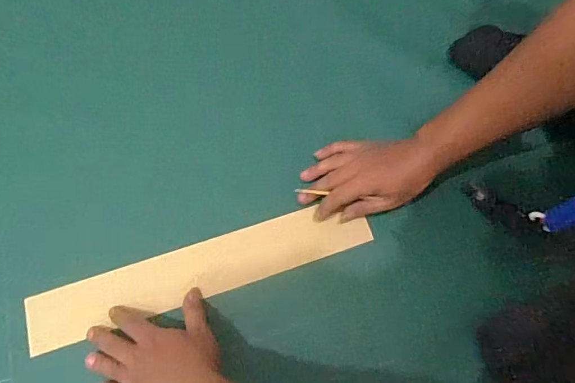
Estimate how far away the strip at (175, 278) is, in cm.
52.3
